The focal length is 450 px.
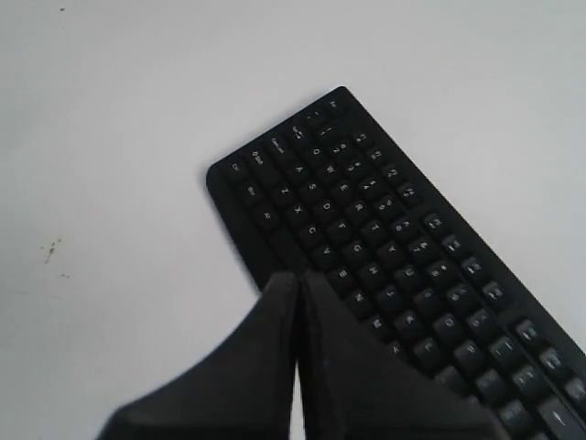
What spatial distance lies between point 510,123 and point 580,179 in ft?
0.217

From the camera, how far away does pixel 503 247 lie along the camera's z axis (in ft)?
1.063

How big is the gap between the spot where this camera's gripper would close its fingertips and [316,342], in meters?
0.040

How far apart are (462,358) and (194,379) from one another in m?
0.249

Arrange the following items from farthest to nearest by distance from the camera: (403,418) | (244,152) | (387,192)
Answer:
(244,152)
(387,192)
(403,418)

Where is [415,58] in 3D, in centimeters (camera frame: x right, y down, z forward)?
(10.8, -12.6, 40.0)

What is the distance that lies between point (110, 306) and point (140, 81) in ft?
0.676

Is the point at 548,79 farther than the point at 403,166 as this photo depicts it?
Yes

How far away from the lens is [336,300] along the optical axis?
0.323 feet

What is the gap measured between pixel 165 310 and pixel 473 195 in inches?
9.61

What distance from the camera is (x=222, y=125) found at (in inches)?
15.35

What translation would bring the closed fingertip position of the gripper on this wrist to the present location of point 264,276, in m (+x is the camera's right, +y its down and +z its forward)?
(-0.021, 0.019, 0.196)

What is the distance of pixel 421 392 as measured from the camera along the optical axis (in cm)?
6.2

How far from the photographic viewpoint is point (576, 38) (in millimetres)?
398

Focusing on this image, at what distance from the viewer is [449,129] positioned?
367mm

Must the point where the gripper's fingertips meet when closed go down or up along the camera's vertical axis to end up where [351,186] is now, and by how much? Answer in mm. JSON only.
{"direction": "up", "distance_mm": 45}

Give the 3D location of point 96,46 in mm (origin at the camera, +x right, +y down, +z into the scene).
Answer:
(-189, -150, 440)

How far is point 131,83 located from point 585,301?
0.403m

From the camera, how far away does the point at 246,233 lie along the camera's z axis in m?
0.330

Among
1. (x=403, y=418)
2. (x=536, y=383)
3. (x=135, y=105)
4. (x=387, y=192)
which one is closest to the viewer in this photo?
(x=403, y=418)

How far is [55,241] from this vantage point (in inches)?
14.19

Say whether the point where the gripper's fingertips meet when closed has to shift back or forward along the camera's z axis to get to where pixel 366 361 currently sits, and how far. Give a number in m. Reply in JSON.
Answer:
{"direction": "back", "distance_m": 0.047}

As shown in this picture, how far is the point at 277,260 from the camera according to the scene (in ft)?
1.039

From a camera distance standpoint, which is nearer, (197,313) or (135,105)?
(197,313)

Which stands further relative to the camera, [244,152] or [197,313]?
[244,152]

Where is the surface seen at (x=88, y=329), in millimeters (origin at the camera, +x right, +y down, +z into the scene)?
(-148, 93, 329)

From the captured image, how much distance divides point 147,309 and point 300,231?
12.6 centimetres
